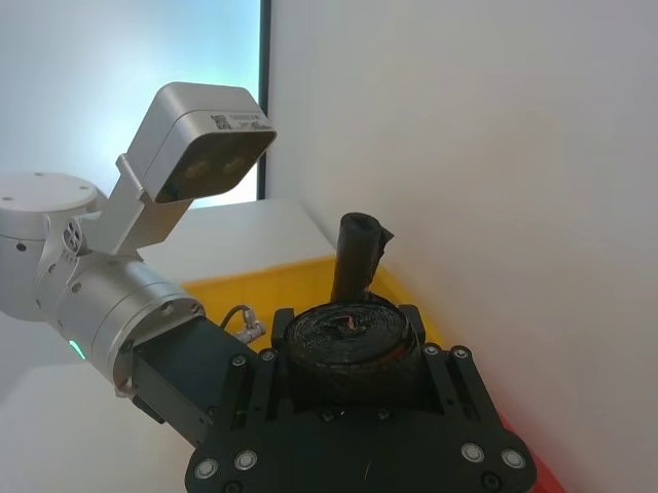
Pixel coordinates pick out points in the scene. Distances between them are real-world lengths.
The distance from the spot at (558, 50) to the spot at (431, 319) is 11.5 inches.
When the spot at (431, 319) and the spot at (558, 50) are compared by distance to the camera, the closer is the spot at (558, 50).
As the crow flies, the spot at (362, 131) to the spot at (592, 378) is 15.0 inches.
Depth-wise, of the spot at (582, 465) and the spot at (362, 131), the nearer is the spot at (582, 465).
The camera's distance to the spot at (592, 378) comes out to 11.9 inches.
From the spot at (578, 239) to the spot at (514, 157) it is 3.4 inches.
